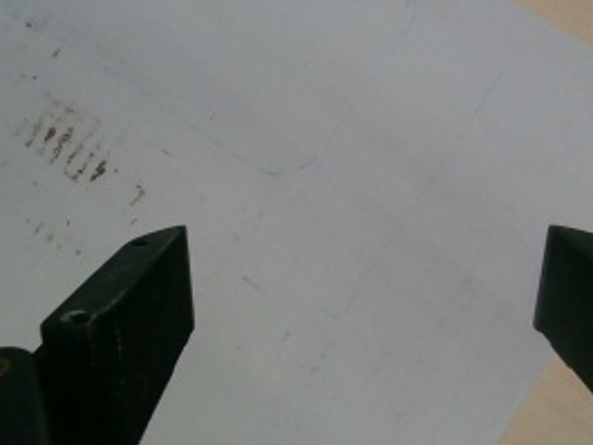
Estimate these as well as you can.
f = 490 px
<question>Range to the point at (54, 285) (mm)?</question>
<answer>326 mm.</answer>
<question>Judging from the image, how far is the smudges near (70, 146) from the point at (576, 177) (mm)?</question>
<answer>343 mm.</answer>
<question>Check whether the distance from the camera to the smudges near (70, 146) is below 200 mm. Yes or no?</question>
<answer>No.</answer>
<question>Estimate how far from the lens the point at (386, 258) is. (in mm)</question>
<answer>313 mm.</answer>
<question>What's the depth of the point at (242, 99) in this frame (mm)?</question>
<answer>338 mm.</answer>
